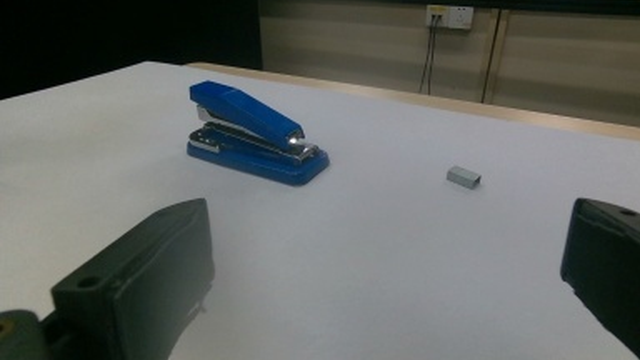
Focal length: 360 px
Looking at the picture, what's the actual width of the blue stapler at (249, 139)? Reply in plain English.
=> The blue stapler at (249, 139) is roughly 5.6 cm across.
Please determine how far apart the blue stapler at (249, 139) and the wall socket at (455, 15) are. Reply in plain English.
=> Measured point to point, the blue stapler at (249, 139) and the wall socket at (455, 15) are 128.6 cm apart.
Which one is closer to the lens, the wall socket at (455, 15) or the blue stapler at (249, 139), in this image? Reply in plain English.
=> Of the wall socket at (455, 15) and the blue stapler at (249, 139), the camera is closer to the blue stapler.
